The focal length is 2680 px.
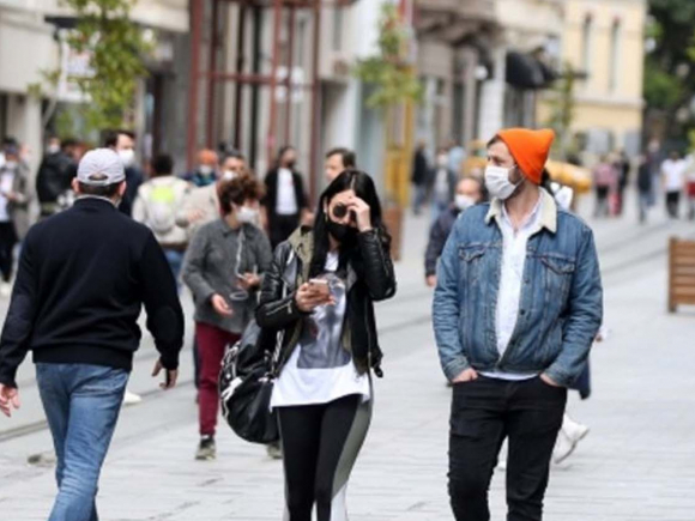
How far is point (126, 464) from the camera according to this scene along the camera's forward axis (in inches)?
571

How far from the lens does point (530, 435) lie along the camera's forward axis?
9.28 metres

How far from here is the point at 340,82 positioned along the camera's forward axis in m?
55.8

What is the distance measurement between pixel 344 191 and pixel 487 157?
0.60 m

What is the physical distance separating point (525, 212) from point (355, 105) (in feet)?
160

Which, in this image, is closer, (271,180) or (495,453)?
(495,453)

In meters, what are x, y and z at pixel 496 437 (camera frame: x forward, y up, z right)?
(9.35, -0.62, 0.52)

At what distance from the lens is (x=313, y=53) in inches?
1890

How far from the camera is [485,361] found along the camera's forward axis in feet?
30.5

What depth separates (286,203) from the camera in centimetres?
2583

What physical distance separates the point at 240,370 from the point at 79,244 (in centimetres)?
82

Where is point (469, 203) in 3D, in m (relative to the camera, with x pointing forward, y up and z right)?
(19.16, 0.41, 0.87)

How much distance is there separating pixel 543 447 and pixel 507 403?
204mm

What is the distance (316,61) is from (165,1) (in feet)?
24.0

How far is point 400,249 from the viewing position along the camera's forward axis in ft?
136

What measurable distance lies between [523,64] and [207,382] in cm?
5525

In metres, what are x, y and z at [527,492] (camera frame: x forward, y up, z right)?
(9.34, -0.81, 0.63)

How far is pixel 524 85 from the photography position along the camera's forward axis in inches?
2733

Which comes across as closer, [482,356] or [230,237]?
[482,356]

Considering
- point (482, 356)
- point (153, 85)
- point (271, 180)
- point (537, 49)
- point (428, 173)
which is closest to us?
point (482, 356)

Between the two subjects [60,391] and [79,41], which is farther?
[79,41]

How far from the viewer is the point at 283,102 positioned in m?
50.1

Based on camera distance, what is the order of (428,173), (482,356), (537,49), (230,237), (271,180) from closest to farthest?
(482,356)
(230,237)
(271,180)
(428,173)
(537,49)
